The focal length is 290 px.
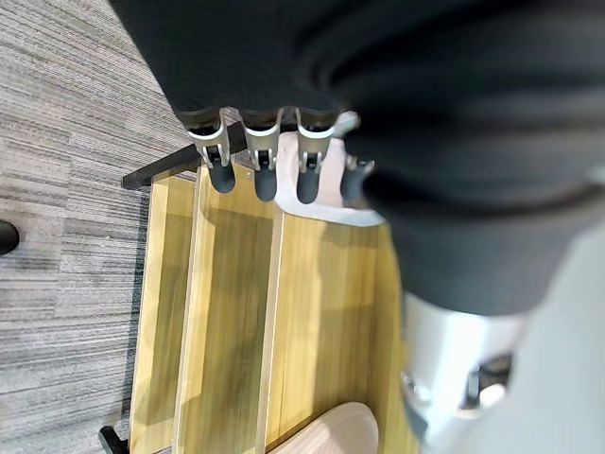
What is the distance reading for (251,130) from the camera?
135 mm

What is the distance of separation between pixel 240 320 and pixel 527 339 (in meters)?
0.37

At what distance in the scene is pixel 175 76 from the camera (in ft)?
0.23

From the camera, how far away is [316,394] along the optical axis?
0.37 m

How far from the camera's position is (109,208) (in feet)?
1.82

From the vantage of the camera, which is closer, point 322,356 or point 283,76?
point 283,76

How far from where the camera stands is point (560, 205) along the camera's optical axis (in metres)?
0.05

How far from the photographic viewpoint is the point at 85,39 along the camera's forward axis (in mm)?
517

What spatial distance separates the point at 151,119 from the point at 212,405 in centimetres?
54.6

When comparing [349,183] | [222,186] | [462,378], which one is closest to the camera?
[462,378]

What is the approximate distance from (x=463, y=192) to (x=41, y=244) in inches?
25.51

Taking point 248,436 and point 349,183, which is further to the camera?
point 248,436

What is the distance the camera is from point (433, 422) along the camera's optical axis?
127 millimetres

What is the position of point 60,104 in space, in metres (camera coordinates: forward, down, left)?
(0.498, -0.240, 0.427)

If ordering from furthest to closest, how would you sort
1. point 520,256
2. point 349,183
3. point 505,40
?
point 349,183 > point 520,256 > point 505,40

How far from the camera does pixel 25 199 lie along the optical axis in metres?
0.47

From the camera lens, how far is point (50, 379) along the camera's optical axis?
1.665ft

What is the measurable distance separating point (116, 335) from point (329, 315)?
1.499 feet

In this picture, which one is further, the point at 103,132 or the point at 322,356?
the point at 103,132

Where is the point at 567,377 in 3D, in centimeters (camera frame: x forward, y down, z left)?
(30.8, 13.7, -26.4)

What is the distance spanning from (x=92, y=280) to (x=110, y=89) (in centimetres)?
35.4

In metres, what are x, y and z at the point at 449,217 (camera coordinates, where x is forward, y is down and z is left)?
(0.059, -0.006, -0.027)

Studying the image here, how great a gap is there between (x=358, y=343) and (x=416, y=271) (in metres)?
0.38
